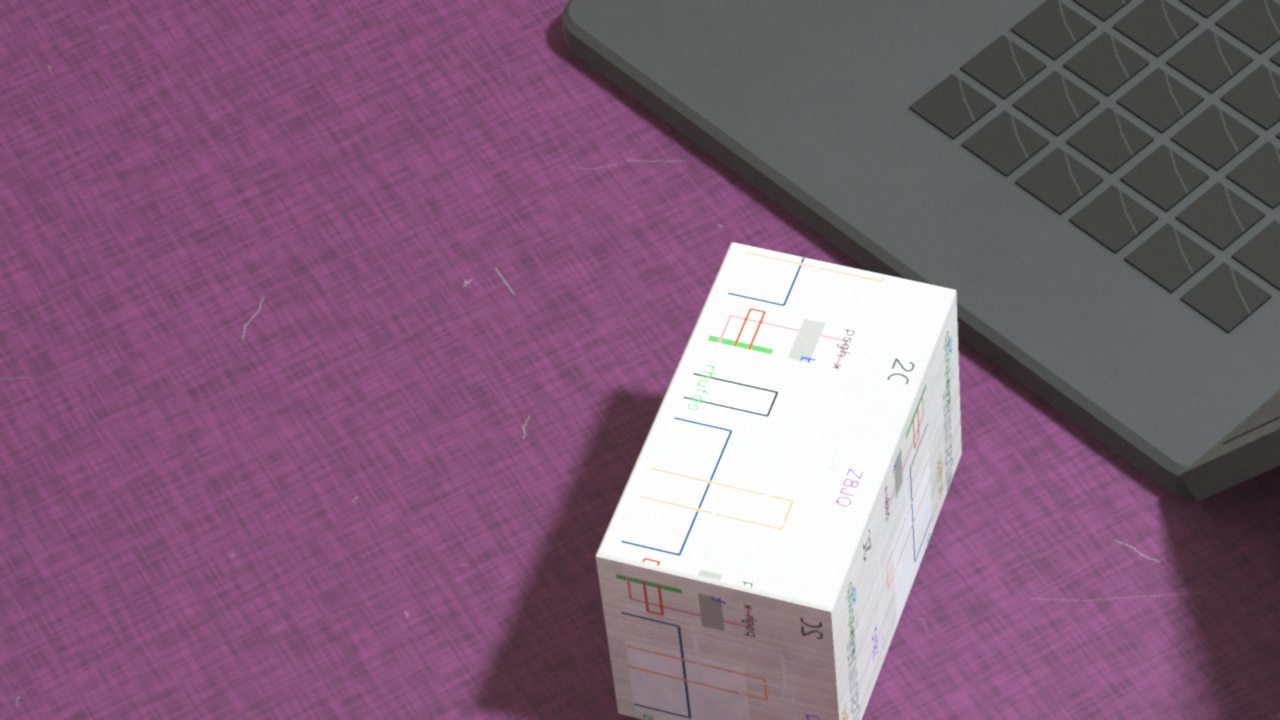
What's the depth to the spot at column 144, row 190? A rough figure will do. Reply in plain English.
The depth is 115 cm.
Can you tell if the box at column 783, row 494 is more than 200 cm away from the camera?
Nope.
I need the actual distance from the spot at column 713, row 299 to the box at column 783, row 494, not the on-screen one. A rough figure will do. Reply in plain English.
That's roughly 6 cm.
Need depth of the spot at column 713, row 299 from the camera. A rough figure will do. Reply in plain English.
Maybe 102 cm.
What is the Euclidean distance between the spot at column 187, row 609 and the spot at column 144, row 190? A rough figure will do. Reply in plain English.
Close to 14 cm.
